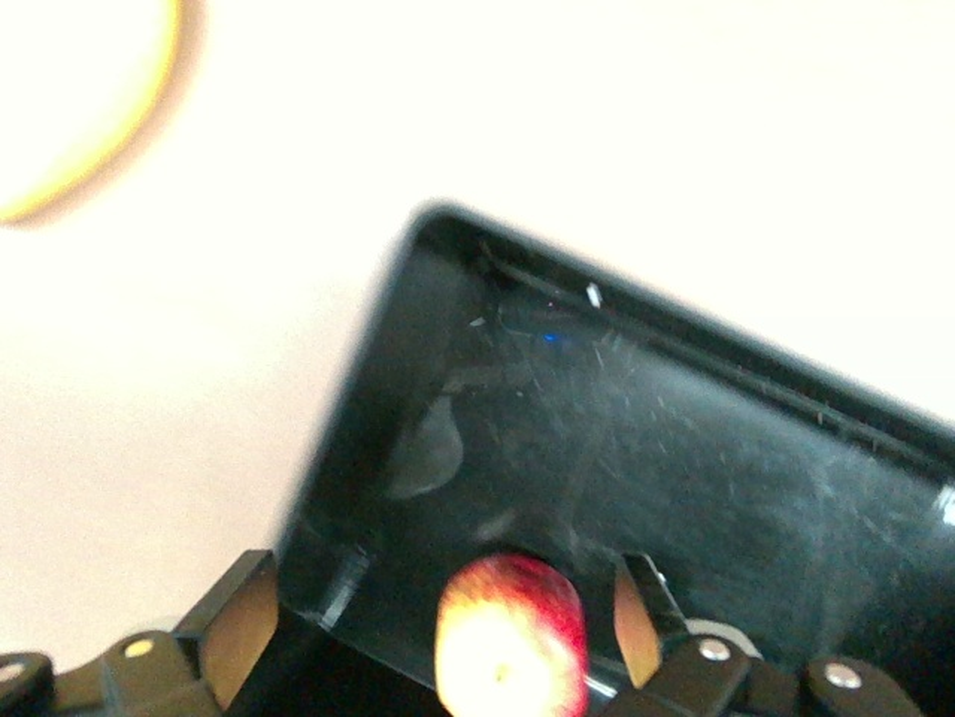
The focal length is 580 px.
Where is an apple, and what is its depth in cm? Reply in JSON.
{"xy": [512, 640], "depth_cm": 22.7}
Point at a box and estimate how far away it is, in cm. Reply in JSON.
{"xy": [670, 447], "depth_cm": 28.0}
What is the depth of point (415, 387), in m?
0.293
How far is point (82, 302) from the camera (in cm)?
32.4
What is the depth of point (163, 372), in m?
0.320
